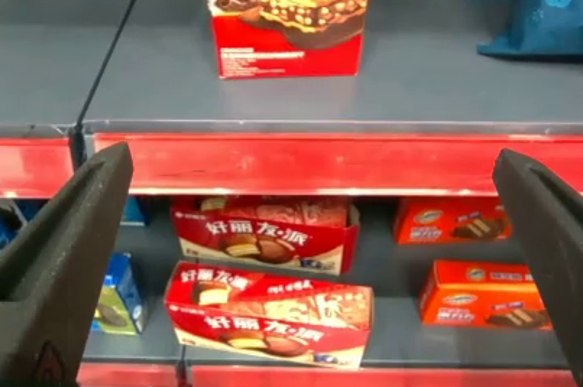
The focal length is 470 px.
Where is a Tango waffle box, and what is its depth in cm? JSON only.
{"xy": [295, 319], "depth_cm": 52.5}
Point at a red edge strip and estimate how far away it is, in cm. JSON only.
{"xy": [440, 383], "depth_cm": 61.4}
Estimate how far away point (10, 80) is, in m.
0.33
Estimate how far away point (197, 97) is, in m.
0.31
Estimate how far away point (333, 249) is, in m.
0.64
